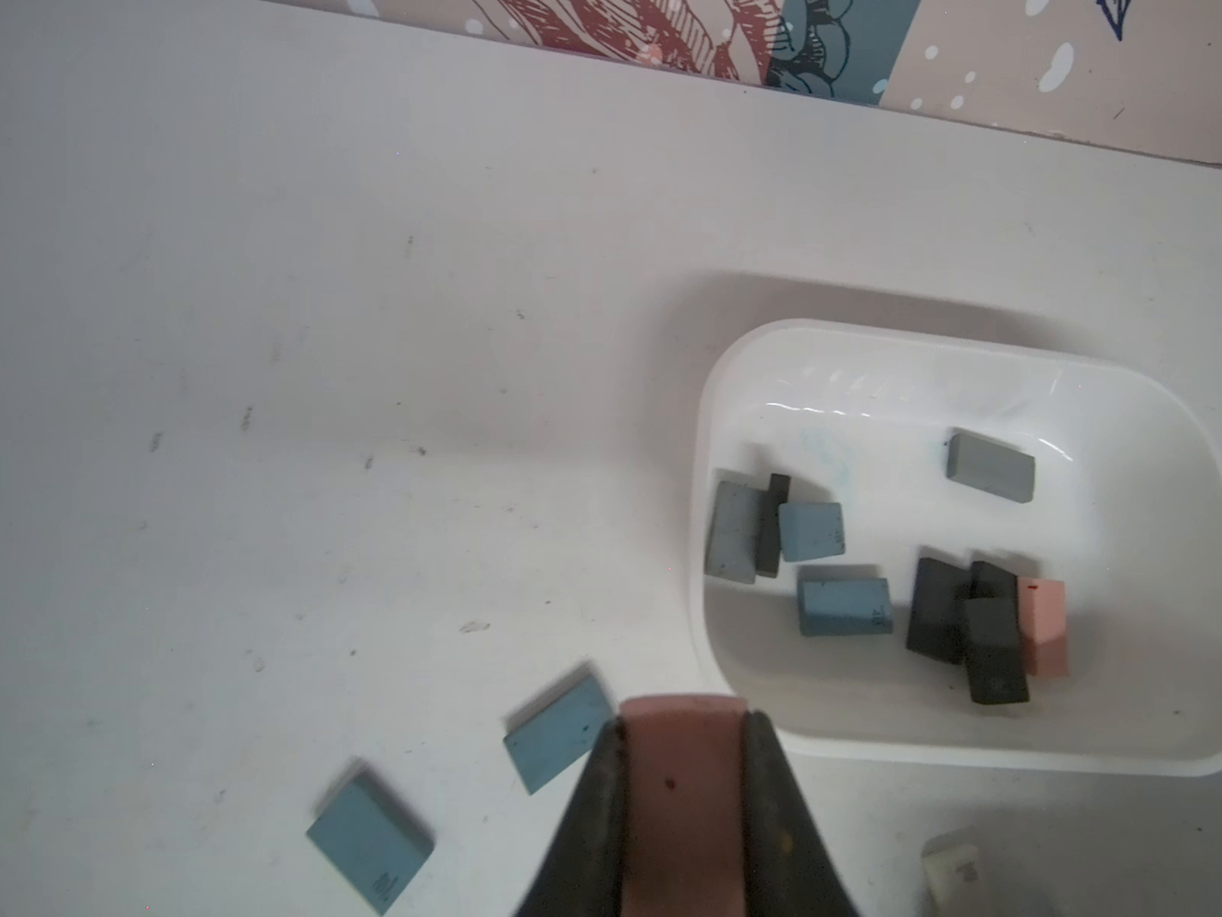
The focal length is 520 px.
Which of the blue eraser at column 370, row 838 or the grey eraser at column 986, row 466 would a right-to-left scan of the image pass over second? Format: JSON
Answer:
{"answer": "the blue eraser"}
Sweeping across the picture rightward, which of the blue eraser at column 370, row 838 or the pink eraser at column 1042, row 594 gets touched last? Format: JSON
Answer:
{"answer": "the pink eraser"}
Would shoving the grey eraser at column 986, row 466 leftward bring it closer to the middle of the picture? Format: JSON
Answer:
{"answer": "yes"}
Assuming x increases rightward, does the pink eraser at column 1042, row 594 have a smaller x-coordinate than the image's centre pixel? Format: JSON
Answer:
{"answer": "no"}
